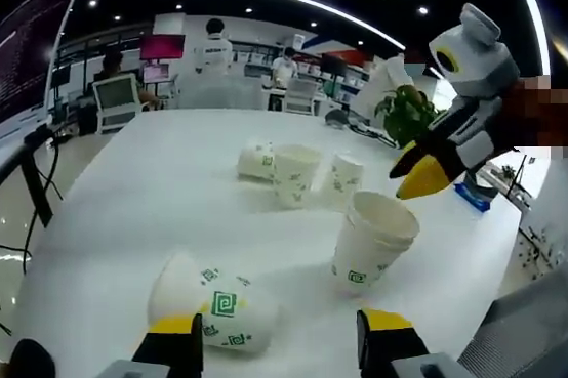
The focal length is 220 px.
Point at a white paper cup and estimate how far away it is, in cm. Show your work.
Position in the image: (255, 158)
Endpoints: (255, 141), (255, 176)
Size in the image = 176 - 141 = 35 px
Actual size ~ 6.2 cm
Distance from the camera = focal length * actual size / size in the image = 220 * 6.2 / 35 = 39.0 cm
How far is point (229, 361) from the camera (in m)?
0.145
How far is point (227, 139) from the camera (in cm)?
57.1
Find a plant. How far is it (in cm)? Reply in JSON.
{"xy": [408, 111], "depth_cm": 62.8}
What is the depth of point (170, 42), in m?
1.799
